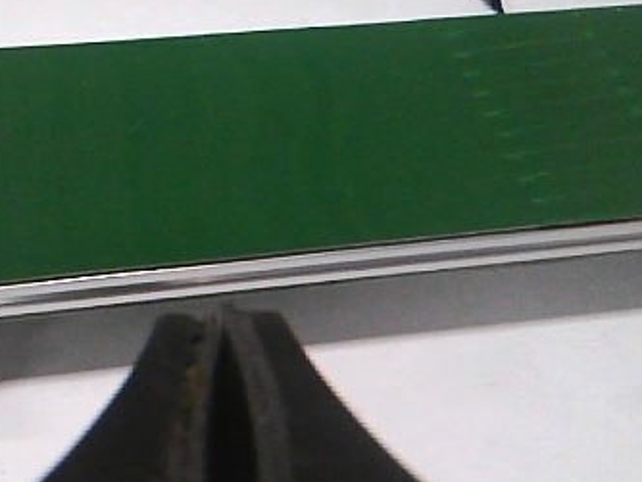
- the spot at pixel 366,371 depth (centimetres): 44.9
- distance camera to the spot at pixel 564,45 (centimetres): 50.8
- the spot at pixel 6,6 range from camera (centimetres): 58.5
- the spot at pixel 214,6–the spot at pixel 366,371 distance (centimetres): 28.2
- camera-to-spot at pixel 189,129 distance (centimetres): 43.9
- range to the spot at pixel 477,152 (centimetres): 44.9
